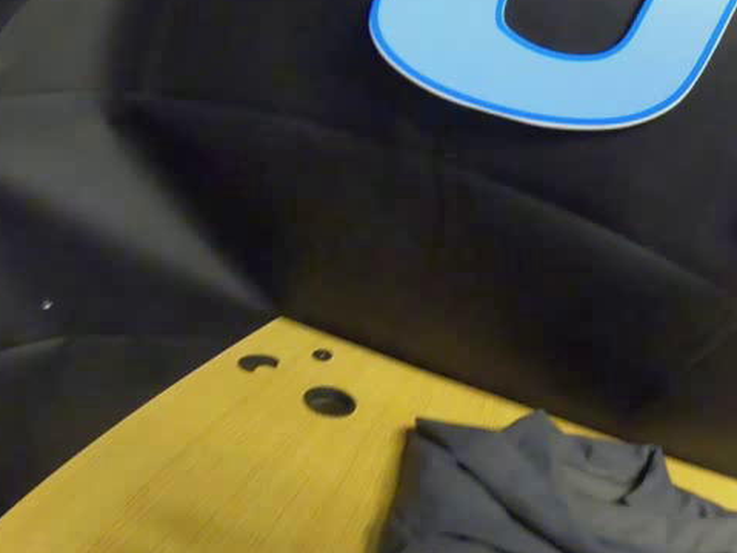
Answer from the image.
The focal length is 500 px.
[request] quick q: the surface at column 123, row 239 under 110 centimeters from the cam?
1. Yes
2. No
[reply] 1. Yes
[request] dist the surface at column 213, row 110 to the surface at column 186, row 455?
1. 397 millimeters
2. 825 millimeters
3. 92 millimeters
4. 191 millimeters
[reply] 1. 397 millimeters
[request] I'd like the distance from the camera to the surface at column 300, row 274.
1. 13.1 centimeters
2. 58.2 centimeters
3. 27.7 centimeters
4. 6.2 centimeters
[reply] 2. 58.2 centimeters
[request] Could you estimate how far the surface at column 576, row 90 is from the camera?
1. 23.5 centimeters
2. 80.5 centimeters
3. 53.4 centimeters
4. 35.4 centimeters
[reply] 4. 35.4 centimeters
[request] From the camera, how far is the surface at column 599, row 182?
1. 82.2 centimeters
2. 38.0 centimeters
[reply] 2. 38.0 centimeters
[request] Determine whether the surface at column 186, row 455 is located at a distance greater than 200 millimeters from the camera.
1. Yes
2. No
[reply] 1. Yes
